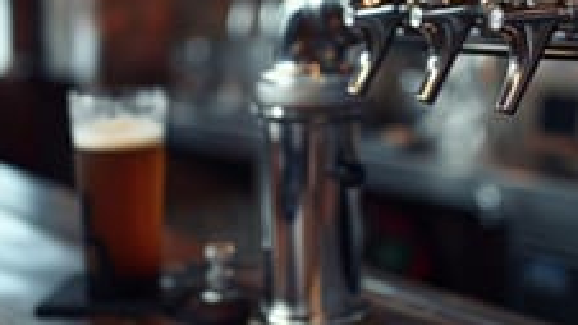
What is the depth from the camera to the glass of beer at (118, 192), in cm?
135.1
